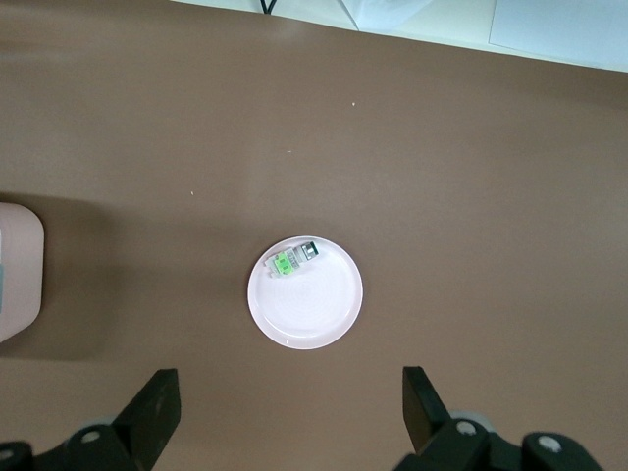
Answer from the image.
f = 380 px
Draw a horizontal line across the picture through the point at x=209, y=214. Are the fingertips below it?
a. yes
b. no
a

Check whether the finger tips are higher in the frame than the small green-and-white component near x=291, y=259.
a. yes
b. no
b

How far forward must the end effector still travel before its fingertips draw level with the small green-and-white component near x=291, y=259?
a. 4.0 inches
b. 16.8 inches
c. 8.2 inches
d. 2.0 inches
b

